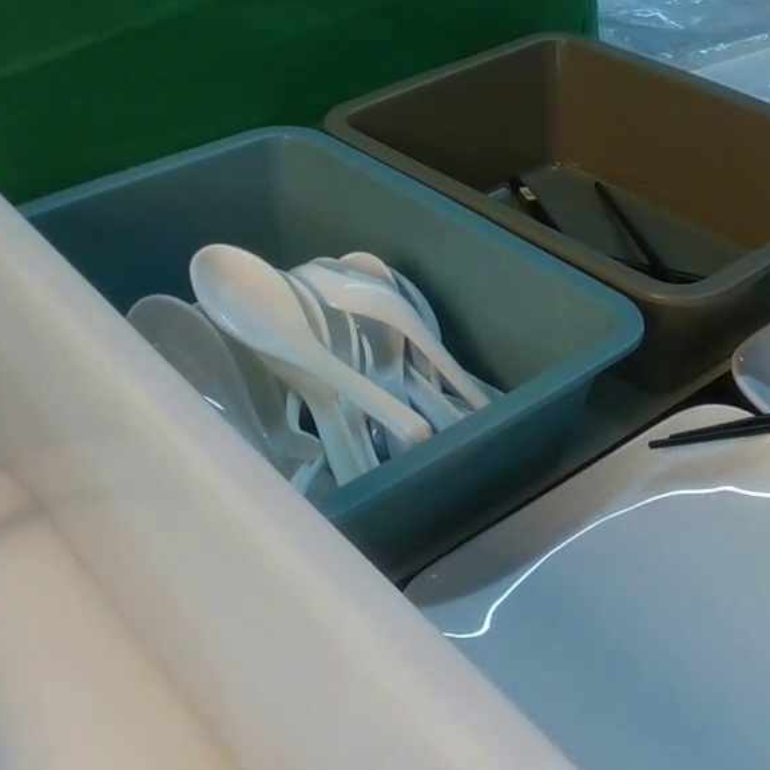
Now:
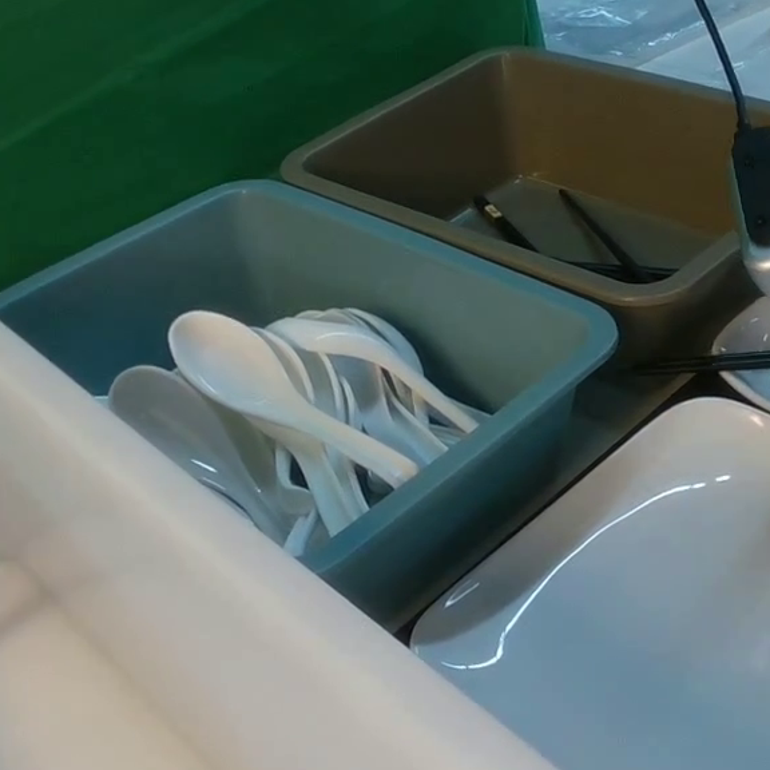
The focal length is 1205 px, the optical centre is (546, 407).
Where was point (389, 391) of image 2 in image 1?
[406, 353]
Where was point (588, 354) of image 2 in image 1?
[612, 345]
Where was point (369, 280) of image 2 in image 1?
[399, 242]
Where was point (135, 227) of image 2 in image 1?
[173, 157]
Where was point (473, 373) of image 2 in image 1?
[491, 349]
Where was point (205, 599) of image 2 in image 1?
[209, 529]
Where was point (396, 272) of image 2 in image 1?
[428, 237]
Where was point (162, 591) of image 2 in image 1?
[164, 516]
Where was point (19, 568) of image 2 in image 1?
[13, 478]
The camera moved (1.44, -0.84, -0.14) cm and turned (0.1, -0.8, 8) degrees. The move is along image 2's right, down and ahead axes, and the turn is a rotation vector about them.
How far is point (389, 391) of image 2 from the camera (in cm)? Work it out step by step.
Match in image 1: (406, 353)
Lens distortion: small
Without the rotation = (406, 353) rotated by (-0.1, 0.8, -8) degrees = (417, 374)
Disparity in x = 417 − 389 = 28 px
Pixels from centre = 417 − 546 = -129 px
Depth = (focal length × move right − pixels from centre × move ahead) / disparity = (1205 × 1.44 − (-129) × (-0.14)) / 28 = (1735.2 − 18.06) / 28 = 1717.14 / 28 = 61.3 cm
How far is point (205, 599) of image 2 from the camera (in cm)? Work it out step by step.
Match in image 1: (209, 529)
Lens distortion: small
Without the rotation = (209, 529) rotated by (-0.1, 0.8, -8) degrees = (247, 575)
Disparity in x = 247 − 205 = 42 px
Pixels from centre = 247 − 546 = -299 px
Depth = (focal length × move right − pixels from centre × move ahead) / disparity = (1205 × 1.44 − (-299) × (-0.14)) / 42 = (1735.2 − 41.86) / 42 = 1693.34 / 42 = 40.3 cm
